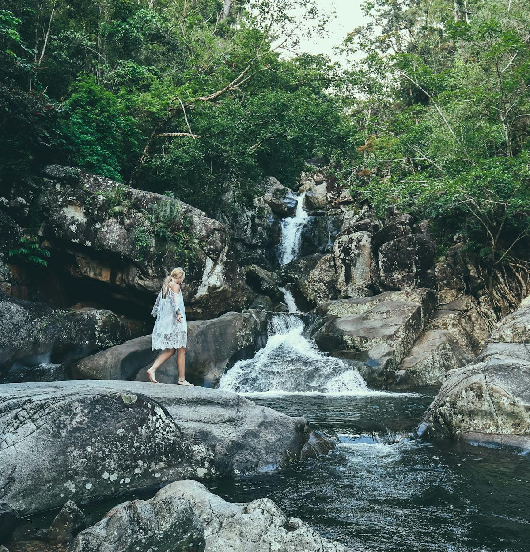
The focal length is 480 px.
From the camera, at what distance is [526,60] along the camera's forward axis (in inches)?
677

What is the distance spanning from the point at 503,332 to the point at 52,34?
18.7 metres

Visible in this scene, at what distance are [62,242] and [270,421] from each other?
10.1m

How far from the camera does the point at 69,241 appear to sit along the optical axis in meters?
13.9

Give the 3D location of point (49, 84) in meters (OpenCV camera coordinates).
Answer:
(-7.75, -6.89, 17.17)

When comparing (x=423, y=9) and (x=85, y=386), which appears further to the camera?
(x=423, y=9)

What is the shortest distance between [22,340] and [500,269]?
16.0 m

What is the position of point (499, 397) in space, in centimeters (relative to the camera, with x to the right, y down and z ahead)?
(359, 186, 730)

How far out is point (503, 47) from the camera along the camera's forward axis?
14.8 meters

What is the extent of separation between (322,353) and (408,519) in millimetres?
10393

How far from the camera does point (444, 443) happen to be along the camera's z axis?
721 centimetres

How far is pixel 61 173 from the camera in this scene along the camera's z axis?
46.4 ft

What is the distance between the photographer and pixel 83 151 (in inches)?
597

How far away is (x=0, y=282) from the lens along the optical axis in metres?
12.6

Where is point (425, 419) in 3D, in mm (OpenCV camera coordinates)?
(2712, 2427, 8078)

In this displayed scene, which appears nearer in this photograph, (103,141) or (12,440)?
(12,440)

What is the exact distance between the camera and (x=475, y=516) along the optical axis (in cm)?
455

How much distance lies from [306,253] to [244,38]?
10261mm

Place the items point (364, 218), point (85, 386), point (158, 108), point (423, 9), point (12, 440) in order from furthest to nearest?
point (423, 9) → point (364, 218) → point (158, 108) → point (85, 386) → point (12, 440)

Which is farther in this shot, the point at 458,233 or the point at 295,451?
the point at 458,233

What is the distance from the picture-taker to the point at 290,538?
3168mm

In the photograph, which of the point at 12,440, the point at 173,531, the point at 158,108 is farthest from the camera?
the point at 158,108

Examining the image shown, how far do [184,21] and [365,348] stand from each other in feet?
62.3
